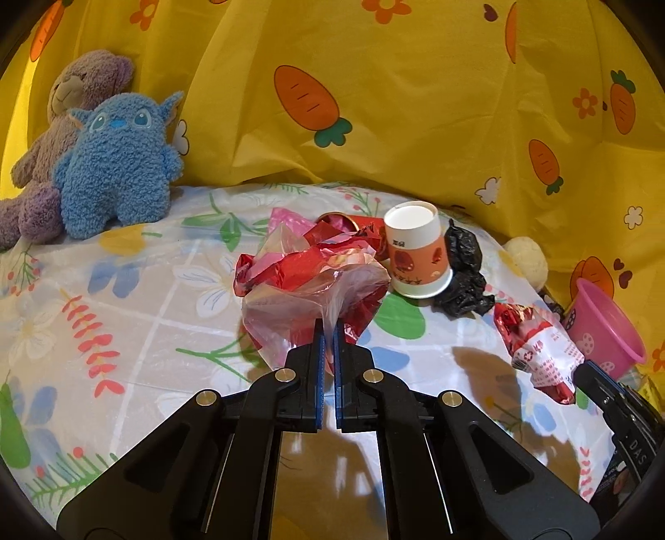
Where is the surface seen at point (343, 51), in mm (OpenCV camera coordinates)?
(23, -335, 291)

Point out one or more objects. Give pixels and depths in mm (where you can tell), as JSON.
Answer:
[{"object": "crumpled black plastic bag", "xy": [464, 270], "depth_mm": 251}, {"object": "blue fuzzy plush toy", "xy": [119, 166]}, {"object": "floral plastic-covered bench", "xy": [125, 299], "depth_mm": 175}, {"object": "purple-grey teddy bear", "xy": [71, 104]}, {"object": "yellow carrot-print curtain", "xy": [395, 104], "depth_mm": 325}]

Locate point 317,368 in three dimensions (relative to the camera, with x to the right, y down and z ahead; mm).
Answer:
(-4, 36, 83)

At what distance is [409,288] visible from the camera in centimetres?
25.0

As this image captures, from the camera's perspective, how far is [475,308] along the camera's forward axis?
0.262m

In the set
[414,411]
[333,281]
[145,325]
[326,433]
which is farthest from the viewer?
[145,325]

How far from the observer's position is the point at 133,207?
238mm

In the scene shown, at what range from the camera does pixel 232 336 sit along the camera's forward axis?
18.4cm

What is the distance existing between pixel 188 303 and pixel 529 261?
0.589 metres

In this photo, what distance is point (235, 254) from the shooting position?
0.857ft

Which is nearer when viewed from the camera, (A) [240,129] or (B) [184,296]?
(B) [184,296]

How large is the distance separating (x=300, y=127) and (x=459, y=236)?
30.1 centimetres

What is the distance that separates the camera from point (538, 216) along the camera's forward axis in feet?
1.639

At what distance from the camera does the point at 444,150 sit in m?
0.349

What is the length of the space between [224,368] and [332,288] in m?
0.115

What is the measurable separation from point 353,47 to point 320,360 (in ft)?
1.398

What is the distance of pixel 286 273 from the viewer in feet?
0.379

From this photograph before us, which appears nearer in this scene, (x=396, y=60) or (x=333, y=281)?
(x=333, y=281)
